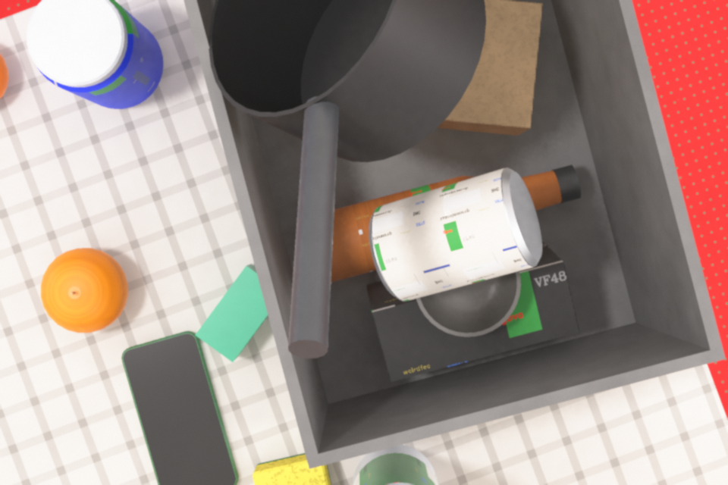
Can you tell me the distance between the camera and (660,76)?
5.828 feet

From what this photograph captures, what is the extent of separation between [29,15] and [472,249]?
0.48 meters

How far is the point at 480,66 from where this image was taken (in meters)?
0.92

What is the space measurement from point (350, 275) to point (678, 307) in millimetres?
274

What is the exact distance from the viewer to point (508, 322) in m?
0.91

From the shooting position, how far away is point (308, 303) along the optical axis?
2.029ft

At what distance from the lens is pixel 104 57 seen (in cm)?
84.6

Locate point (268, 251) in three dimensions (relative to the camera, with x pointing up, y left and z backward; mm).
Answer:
(-6, 69, -814)

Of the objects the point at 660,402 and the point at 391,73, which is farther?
the point at 660,402

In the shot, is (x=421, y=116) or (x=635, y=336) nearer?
(x=421, y=116)

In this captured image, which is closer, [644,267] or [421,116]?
[421,116]

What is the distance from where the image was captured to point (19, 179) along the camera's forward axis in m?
1.00

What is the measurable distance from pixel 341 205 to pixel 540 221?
0.18 meters

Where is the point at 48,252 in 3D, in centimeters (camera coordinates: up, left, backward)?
(-0.9, 28.2, -100.3)

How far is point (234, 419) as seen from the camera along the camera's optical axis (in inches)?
39.58

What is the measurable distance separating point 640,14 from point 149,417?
1.12 m

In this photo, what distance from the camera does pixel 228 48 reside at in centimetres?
79.2
